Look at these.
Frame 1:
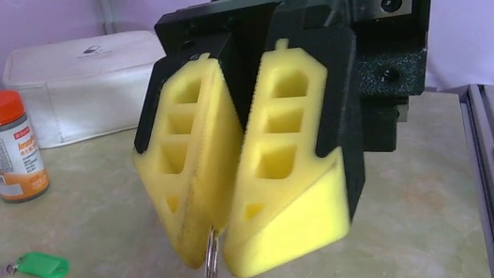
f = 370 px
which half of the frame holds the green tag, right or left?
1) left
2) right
1
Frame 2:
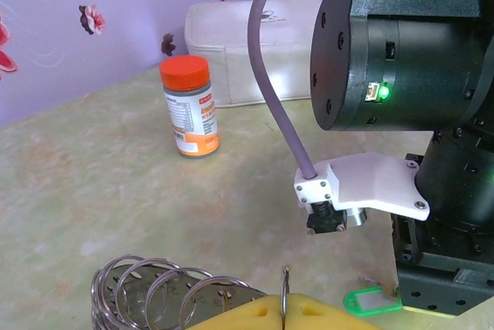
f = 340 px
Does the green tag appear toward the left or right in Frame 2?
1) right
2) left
1
